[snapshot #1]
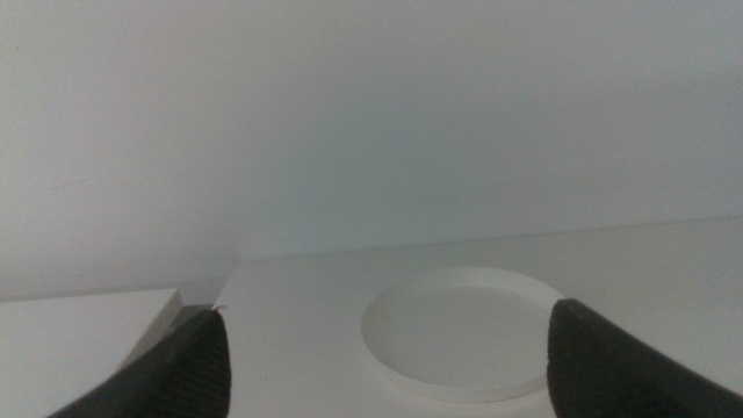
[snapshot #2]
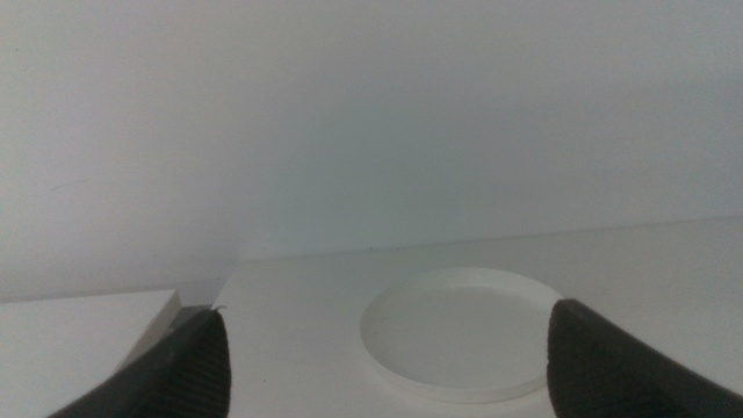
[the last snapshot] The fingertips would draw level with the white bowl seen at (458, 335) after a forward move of 30.2 cm.
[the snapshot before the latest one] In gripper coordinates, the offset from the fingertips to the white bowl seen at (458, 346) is 7.2 cm right, 20.2 cm down and 28.3 cm forward.
